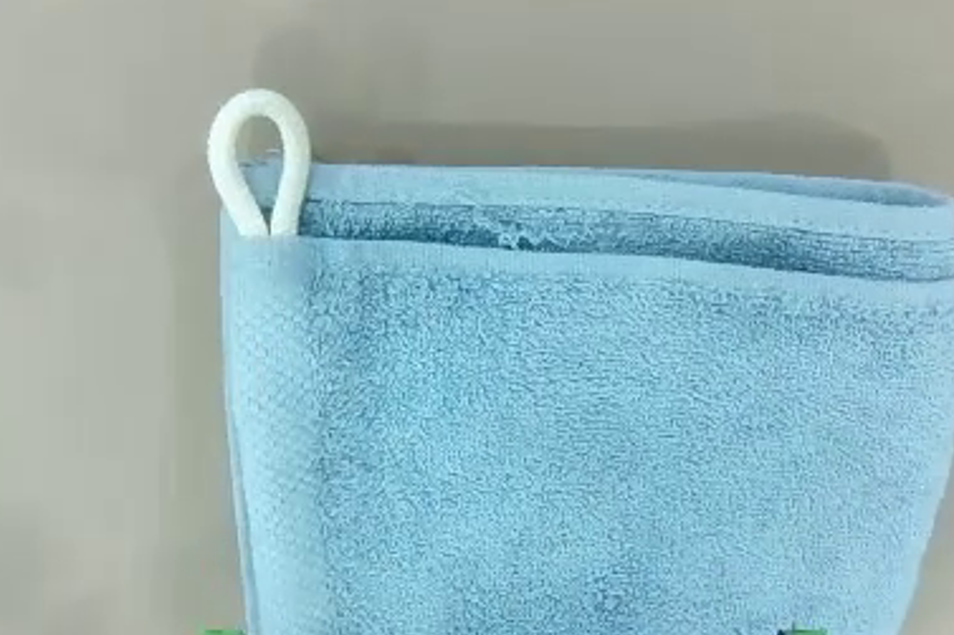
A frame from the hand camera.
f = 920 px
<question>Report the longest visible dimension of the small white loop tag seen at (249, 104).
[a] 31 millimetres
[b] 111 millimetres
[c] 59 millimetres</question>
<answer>a</answer>
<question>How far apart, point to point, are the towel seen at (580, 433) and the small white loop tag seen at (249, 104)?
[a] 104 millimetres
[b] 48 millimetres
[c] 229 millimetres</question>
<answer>a</answer>
